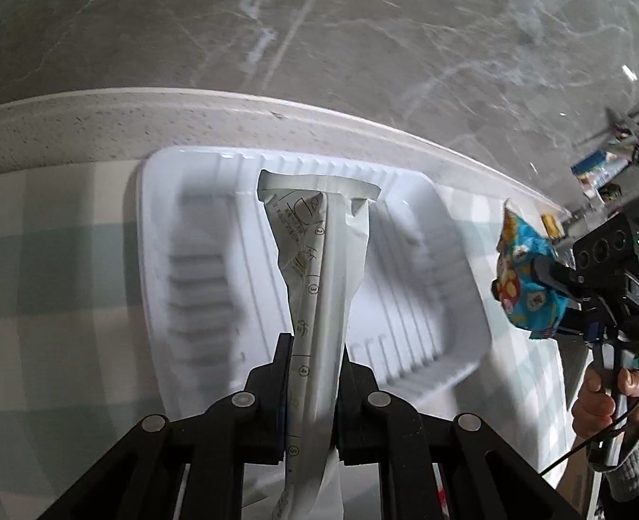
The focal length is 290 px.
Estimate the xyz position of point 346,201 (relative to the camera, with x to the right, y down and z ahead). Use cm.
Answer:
(0.9, -2.0, 9.8)

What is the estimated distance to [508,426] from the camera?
0.956 ft

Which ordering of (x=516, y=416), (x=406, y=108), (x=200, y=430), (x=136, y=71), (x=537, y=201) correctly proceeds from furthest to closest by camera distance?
1. (x=537, y=201)
2. (x=516, y=416)
3. (x=406, y=108)
4. (x=136, y=71)
5. (x=200, y=430)

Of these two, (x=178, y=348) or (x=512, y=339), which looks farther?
(x=512, y=339)

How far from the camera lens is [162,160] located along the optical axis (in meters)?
0.172

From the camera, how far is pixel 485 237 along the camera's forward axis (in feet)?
1.430

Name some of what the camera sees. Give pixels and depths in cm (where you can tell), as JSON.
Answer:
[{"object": "white packet", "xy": [319, 267], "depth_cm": 8.7}, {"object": "checked table", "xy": [34, 296]}, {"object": "tray", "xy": [415, 325], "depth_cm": 26.9}]

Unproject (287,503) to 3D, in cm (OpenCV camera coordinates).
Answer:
(-1.0, 7.6, 6.8)

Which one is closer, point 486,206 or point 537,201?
point 486,206

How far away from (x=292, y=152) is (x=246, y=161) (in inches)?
1.64

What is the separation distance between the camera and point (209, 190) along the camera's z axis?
0.216m

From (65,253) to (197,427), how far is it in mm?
164

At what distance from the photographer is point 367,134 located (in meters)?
0.252

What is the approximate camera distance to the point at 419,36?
0.541 feet

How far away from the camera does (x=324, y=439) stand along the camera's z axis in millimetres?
71

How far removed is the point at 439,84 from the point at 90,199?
308 mm

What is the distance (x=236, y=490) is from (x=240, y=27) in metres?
0.211

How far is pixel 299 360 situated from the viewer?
0.264 ft
